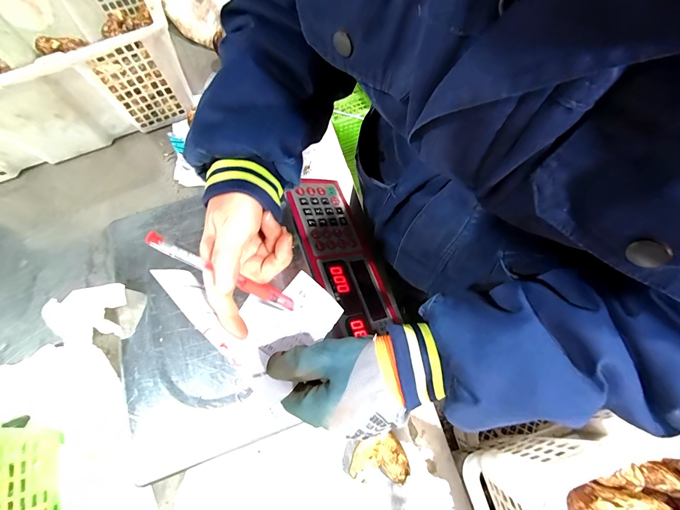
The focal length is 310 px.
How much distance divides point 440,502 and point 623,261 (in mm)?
367

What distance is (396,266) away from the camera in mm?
465

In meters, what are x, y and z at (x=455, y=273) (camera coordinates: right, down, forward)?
(0.135, 0.022, 0.365)

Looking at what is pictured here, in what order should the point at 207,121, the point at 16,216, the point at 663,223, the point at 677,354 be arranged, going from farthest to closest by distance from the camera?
the point at 16,216 > the point at 207,121 > the point at 677,354 > the point at 663,223

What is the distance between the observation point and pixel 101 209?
20.19 inches

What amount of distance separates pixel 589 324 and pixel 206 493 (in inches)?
16.96

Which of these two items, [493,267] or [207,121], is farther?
[493,267]

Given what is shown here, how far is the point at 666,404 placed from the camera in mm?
187

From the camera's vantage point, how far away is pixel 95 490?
35.4cm

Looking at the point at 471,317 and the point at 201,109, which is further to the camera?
the point at 201,109

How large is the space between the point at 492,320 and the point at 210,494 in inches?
15.08

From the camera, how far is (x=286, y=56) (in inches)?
10.88

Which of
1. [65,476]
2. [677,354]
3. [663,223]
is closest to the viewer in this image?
[663,223]

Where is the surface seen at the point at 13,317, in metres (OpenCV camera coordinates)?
(-0.469, 0.090, 0.447)

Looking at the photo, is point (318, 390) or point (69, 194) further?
point (69, 194)

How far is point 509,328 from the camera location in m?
0.206

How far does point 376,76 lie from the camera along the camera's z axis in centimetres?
18.7

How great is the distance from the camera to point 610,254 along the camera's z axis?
0.475 ft

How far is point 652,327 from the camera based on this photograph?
0.617 feet

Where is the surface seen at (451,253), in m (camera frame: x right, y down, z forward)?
(0.121, -0.002, 0.337)

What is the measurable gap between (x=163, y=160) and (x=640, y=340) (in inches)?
25.47

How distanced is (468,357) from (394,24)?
19.9cm

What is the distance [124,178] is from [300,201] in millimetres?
336
